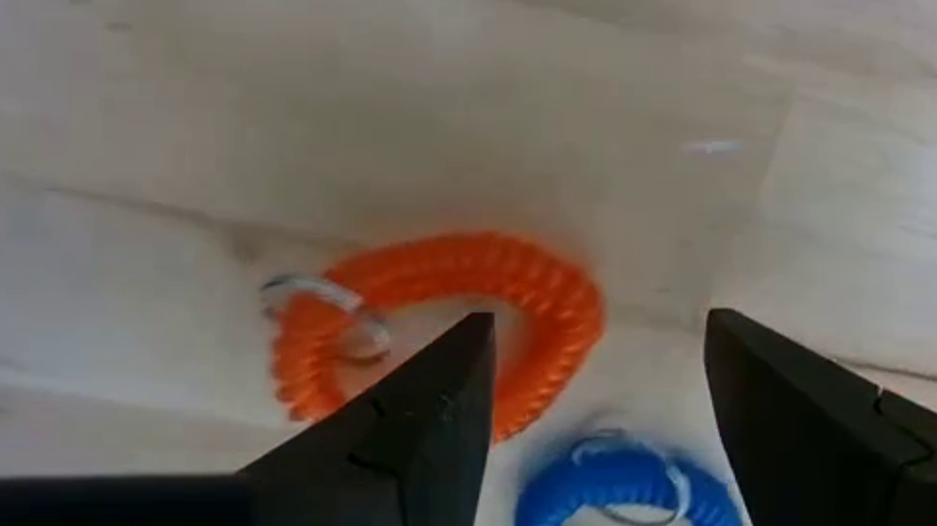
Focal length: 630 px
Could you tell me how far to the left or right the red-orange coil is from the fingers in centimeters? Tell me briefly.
For the red-orange coil: 2.6 centimetres left.
